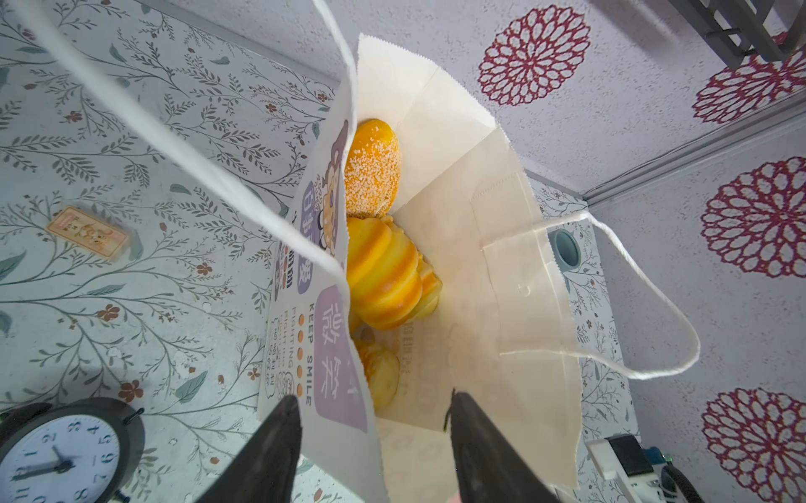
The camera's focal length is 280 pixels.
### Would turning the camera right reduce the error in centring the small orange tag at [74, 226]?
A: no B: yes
A: no

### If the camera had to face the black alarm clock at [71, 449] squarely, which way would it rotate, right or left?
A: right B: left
B: left

